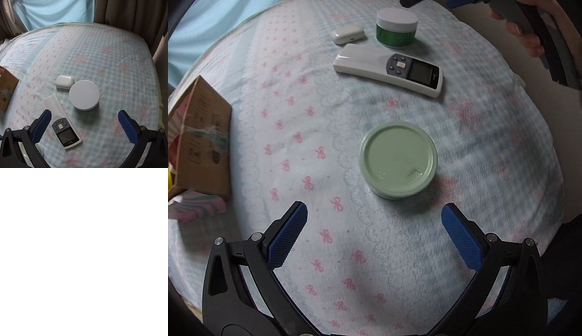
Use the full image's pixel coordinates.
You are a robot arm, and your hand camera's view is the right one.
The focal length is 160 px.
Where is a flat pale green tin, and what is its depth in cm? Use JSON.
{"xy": [398, 159], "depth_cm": 13.8}
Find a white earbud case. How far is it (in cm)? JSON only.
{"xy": [349, 35], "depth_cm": 21.4}
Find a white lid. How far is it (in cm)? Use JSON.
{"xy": [397, 26], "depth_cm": 17.9}
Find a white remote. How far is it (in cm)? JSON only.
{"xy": [388, 68], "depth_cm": 19.2}
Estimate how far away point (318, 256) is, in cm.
14.2
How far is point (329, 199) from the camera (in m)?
0.162
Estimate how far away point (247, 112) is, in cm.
18.9
